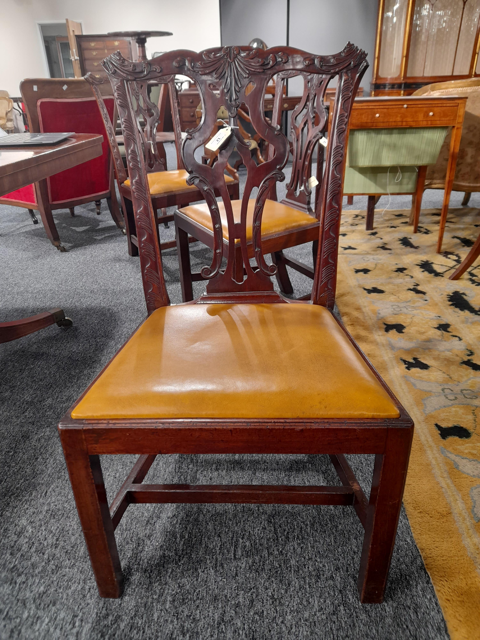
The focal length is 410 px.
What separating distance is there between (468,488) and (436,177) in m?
2.46

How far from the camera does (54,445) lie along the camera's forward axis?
4.02 feet

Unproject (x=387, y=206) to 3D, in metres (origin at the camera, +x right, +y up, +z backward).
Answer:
(1.26, 0.97, -3.55)

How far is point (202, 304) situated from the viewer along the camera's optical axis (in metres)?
1.01

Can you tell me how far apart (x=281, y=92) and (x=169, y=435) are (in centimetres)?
136

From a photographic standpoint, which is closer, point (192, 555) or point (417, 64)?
point (192, 555)

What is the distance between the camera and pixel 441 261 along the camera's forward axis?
2457 millimetres

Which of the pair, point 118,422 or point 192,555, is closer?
point 118,422

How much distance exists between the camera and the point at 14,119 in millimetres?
8164

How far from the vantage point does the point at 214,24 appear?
8.20 metres

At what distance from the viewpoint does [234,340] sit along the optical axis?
2.74 feet

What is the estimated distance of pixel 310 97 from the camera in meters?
1.16

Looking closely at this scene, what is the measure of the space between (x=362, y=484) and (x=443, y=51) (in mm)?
6057

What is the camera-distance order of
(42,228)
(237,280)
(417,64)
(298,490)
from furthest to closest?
(417,64), (42,228), (237,280), (298,490)

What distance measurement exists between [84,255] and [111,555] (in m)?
2.30

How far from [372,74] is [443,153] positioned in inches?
149

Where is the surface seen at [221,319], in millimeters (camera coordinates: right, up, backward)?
(-40, 2, -919)

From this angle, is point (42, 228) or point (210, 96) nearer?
point (210, 96)

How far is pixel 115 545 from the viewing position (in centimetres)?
80

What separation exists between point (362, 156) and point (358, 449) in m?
2.21

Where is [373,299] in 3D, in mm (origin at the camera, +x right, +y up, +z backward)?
(661, 103, -2053)

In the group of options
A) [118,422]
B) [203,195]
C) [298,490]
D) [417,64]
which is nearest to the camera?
[118,422]

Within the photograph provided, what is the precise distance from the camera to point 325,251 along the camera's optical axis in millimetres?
988
